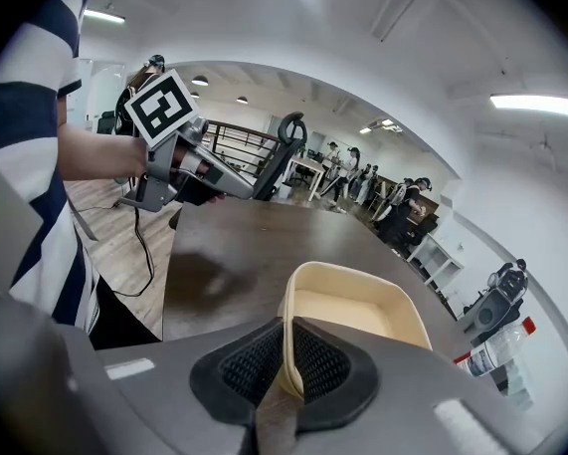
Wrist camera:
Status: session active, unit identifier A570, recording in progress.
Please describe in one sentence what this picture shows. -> A gripper with black textured fingers grasps the edge of a cream-coloured open container at a dark table, while a person in a striped shirt holds another gripper device and other people are visible in the background of a white room.
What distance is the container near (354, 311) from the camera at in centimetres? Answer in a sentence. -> The container near (354, 311) sits 15.7 cm from the camera.
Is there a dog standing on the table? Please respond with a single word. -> No
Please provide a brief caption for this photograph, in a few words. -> Gripper holding a cream container's edge
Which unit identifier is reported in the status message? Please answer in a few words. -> A570
